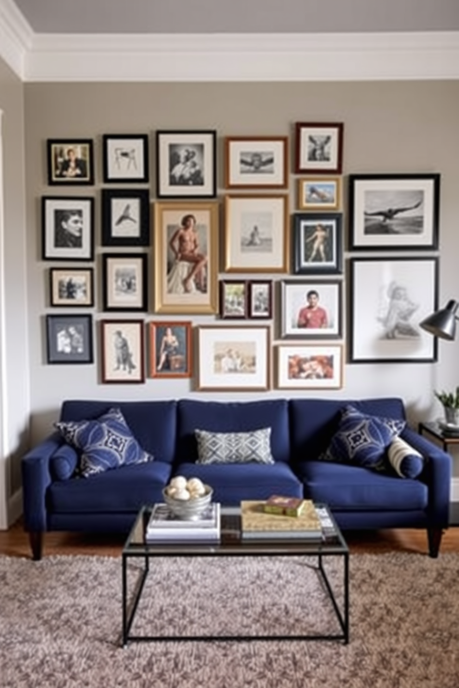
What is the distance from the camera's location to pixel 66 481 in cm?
337

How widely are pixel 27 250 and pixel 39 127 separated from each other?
2.72 feet

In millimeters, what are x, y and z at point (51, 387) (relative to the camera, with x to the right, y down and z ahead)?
(-1233, 303, 4191)

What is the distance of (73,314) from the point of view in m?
4.14

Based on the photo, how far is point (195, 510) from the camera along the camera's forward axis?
266 cm

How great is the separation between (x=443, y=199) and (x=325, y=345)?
127cm

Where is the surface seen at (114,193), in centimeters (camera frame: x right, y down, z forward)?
(-78, -102, 410)

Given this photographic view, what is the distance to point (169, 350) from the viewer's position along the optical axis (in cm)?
416

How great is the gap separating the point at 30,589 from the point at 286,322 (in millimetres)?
2268

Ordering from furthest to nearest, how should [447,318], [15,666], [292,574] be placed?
[447,318], [292,574], [15,666]

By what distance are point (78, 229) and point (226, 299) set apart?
112 cm

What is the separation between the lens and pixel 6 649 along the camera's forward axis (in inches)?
95.3

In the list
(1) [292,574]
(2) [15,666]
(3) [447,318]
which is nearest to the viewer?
(2) [15,666]

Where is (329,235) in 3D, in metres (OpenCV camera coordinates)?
(0.68, -0.74, 4.12)

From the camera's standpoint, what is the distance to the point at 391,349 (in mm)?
4176

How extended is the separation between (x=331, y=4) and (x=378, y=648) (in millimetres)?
3419

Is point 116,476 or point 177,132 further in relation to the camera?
point 177,132

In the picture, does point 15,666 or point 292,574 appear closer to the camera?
point 15,666

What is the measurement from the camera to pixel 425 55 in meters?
4.04

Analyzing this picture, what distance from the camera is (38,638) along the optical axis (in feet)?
8.21

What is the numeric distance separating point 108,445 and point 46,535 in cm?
70

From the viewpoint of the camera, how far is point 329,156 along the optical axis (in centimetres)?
409

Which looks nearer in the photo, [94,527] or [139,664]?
[139,664]
